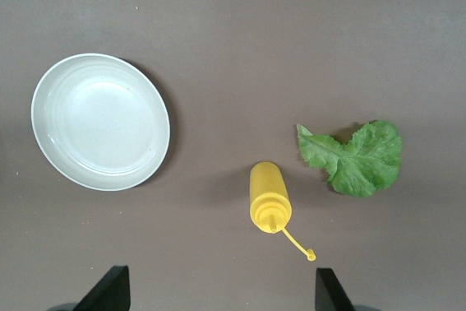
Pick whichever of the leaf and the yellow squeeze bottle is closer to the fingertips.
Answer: The yellow squeeze bottle.
